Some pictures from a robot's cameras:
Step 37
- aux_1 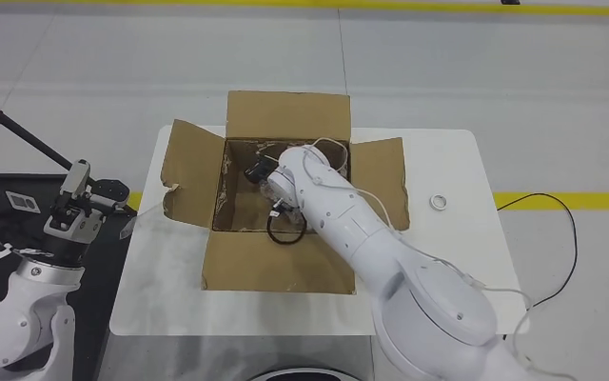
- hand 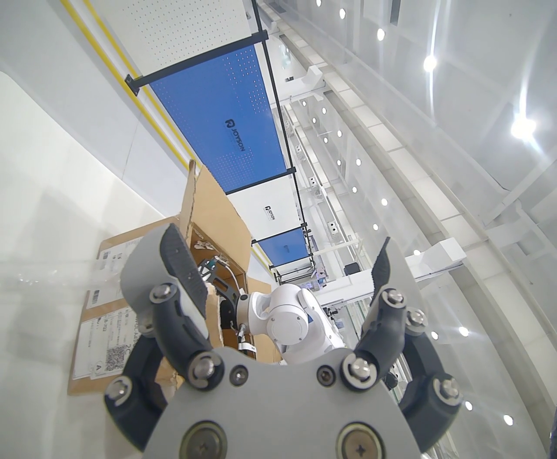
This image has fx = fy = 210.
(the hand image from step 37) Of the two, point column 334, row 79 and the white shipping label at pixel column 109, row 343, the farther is point column 334, row 79.
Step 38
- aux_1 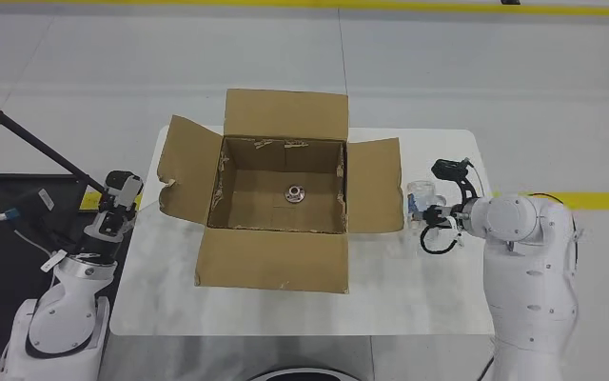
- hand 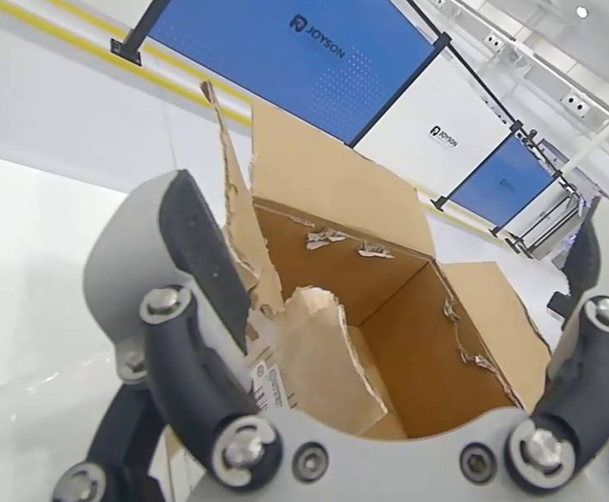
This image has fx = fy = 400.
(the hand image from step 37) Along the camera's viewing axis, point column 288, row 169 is 2.6 m out.
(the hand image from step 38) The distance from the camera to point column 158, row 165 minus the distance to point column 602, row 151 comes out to -3.6 m.
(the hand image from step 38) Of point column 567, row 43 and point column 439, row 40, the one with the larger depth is point column 567, row 43.
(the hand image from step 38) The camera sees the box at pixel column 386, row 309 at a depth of 0.6 m.
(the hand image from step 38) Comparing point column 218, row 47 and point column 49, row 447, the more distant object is point column 218, row 47.
